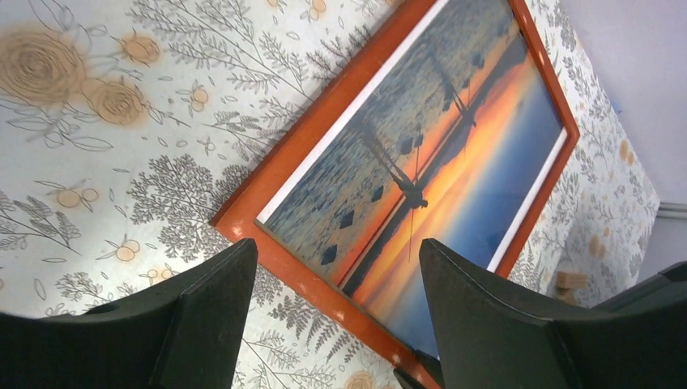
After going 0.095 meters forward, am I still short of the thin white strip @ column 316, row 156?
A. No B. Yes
B. Yes
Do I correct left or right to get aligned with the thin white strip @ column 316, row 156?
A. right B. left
B. left
